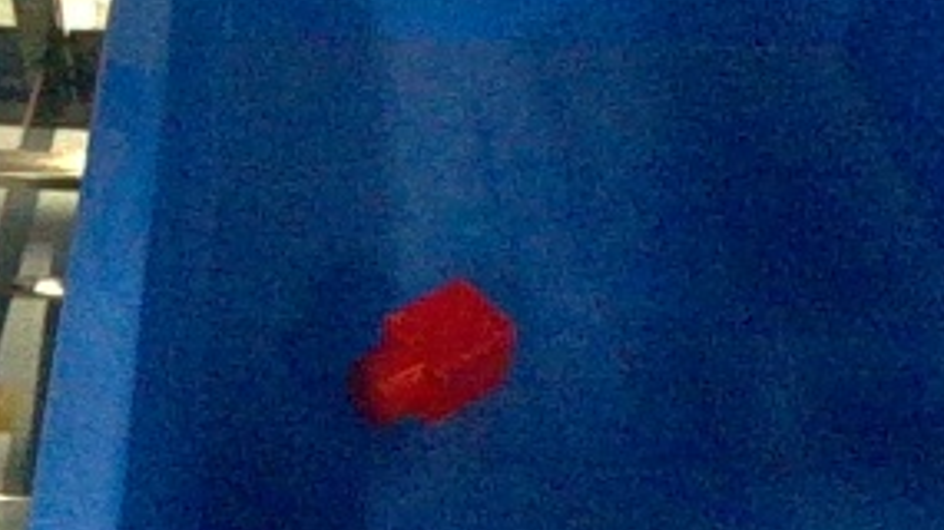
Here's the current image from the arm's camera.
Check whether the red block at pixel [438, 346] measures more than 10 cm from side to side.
No.
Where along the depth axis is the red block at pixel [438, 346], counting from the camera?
The depth is 467 mm.
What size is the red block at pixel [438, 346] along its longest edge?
It measures roughly 64 mm.
